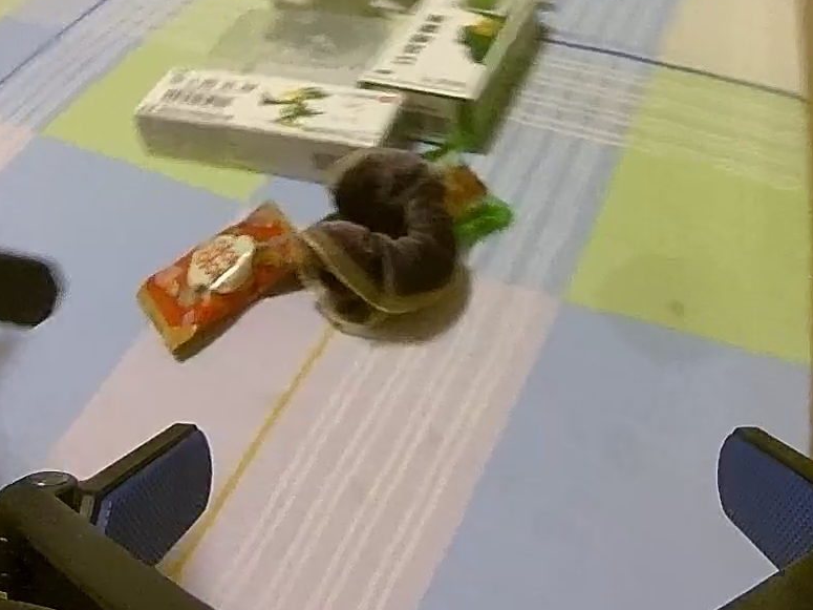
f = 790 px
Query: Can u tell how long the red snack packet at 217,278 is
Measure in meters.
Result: Roughly 0.067 meters at its longest.
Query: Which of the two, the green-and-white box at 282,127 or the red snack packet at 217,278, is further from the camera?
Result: The green-and-white box is more distant.
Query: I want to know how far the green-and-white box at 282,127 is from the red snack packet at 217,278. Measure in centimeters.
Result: I'd say 8.1 centimeters.
